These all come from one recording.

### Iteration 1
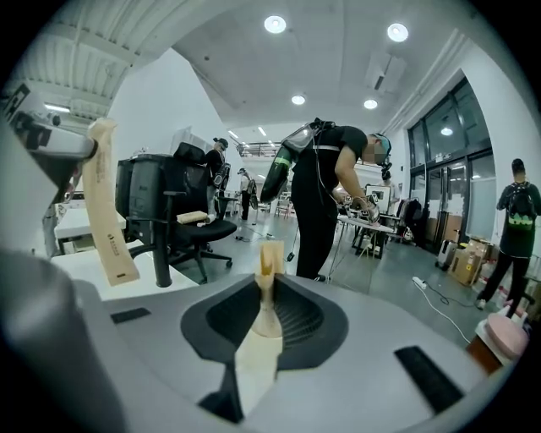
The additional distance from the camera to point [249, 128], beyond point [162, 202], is 5.13 metres.
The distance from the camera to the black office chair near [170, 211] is 0.75 metres.
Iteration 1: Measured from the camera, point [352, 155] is 0.59 metres away.
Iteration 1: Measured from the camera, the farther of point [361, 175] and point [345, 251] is point [361, 175].

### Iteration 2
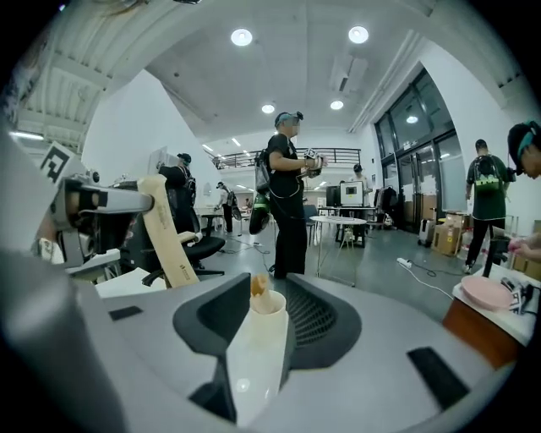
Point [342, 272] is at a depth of 1.31 metres.
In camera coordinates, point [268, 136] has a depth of 6.08 metres.
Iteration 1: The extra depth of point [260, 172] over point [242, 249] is 4.40 metres.
